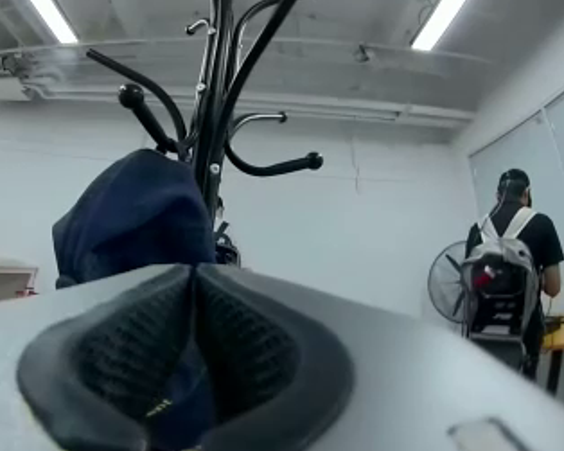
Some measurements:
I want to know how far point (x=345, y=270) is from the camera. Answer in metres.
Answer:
Estimated at 2.97 metres.
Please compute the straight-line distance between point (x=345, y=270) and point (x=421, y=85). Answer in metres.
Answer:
2.40 metres
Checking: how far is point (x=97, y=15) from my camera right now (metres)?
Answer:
Estimated at 1.97 metres.
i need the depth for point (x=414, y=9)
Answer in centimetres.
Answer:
Close to 243 centimetres.
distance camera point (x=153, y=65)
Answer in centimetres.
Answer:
270 centimetres.
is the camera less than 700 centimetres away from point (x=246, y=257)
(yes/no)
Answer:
yes
